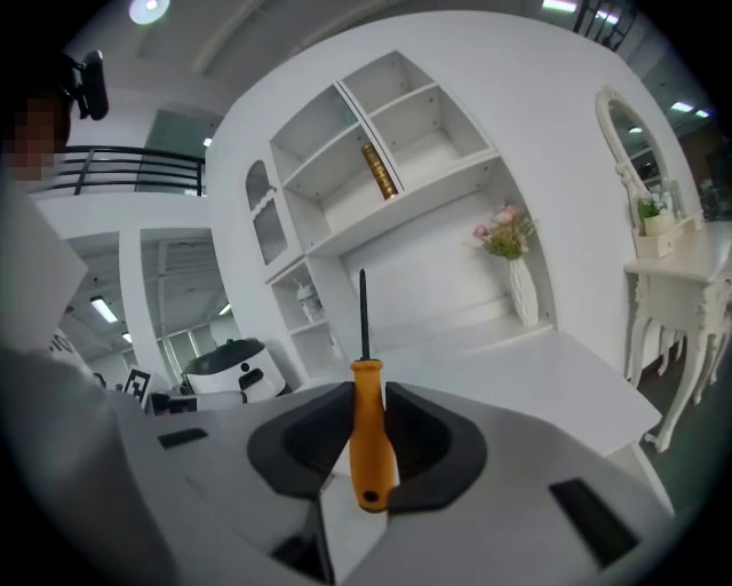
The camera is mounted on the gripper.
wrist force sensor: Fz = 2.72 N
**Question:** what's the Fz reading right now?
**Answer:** Fz reads 2.72 N.

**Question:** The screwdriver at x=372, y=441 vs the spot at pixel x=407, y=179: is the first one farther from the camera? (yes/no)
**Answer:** no

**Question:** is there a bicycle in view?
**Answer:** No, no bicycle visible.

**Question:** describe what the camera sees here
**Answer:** A gripper holds a screwdriver with an orange handle in front of a white shelving unit and desk, with a vase of flowers, a white and black appliance to the left and an ornate white vanity table with a mirror to the right.

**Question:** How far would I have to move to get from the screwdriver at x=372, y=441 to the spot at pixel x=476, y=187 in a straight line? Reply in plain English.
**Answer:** Estimated: 29.4 inches.

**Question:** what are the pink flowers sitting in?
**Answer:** The pink flowers are in a white vase.

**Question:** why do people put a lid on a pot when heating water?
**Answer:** The lid traps heat and steam, so the water boils faster.

